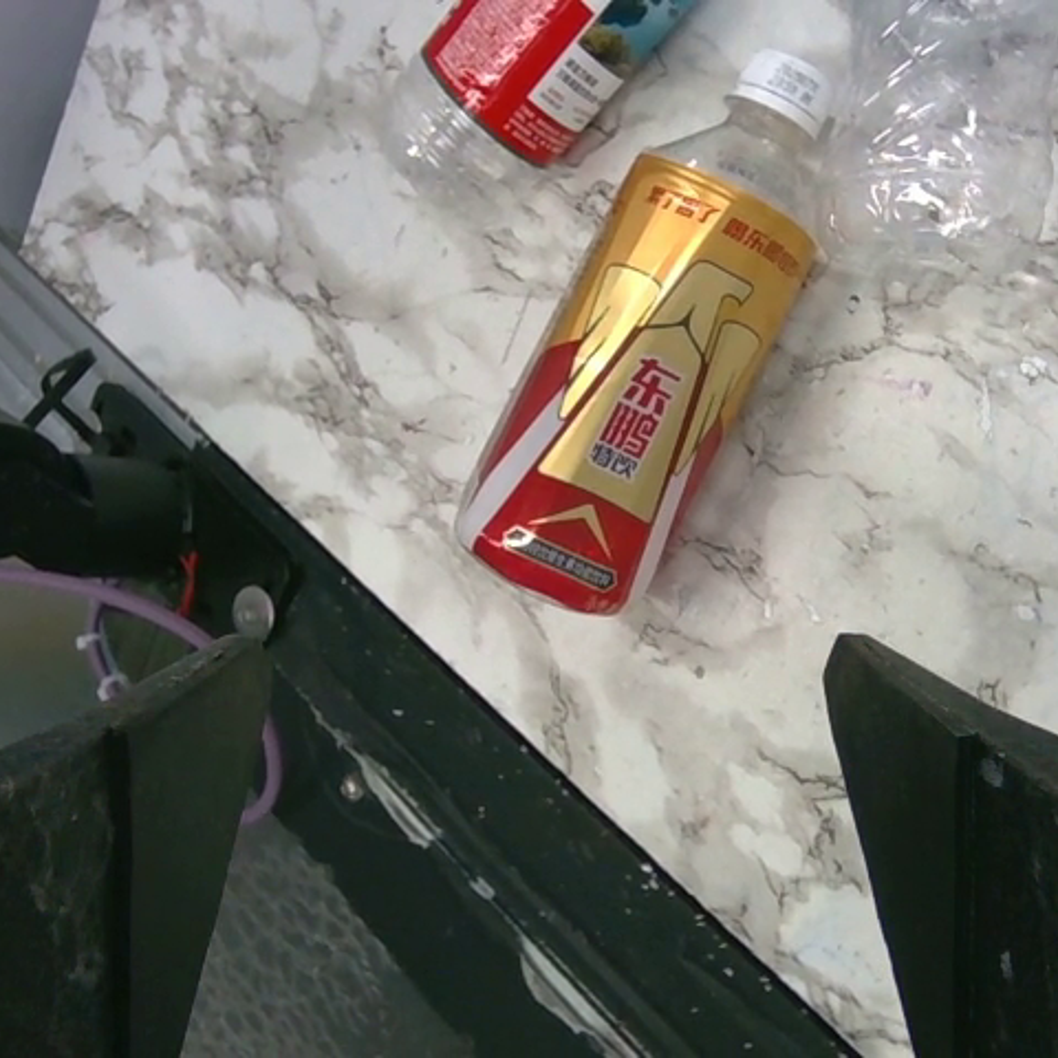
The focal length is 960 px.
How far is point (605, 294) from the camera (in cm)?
29.0
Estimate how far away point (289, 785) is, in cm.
46.1
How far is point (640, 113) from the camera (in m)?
0.363
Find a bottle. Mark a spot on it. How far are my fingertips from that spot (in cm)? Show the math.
Where the fingertips would meet: pixel (540, 653), depth ≈ 14.9 cm
Bottle: pixel (704, 252), depth ≈ 28.0 cm
Ahead = object depth − fingertip depth = 28.0 − 14.9 = 13.1 cm
Right of the fingertips ≈ 4.2 cm
Down from the fingertips ≈ -10.1 cm
Total distance = √(ahead² + right² + down²) = √(13.1² + 4.2² + (-10.1)²) = 17.1 cm
